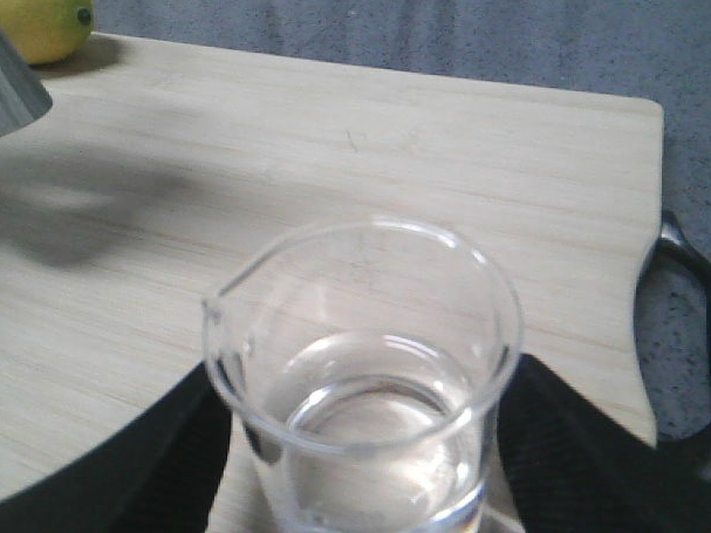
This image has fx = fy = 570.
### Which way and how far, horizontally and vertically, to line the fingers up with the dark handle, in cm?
right: 8 / down: 3

